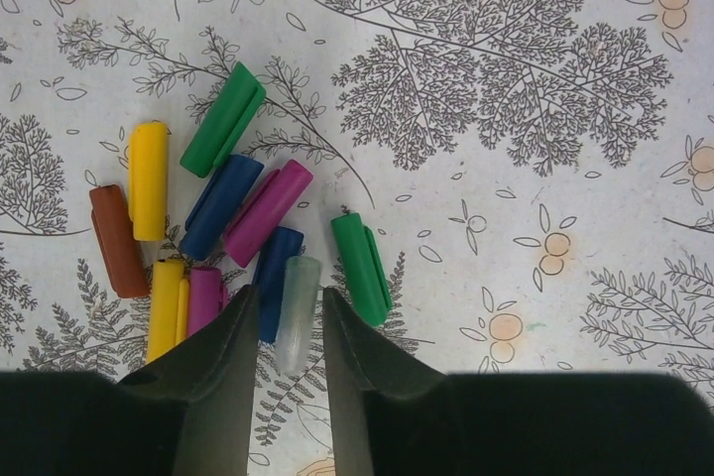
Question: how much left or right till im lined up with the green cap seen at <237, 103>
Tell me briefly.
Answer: Should be 0.8in to the left.

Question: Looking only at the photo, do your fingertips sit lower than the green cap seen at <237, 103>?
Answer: Yes.

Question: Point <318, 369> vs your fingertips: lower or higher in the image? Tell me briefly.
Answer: In the image, point <318, 369> appears lower than the fingertips.

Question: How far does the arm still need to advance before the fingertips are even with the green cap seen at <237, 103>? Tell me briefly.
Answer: About 1.9in.

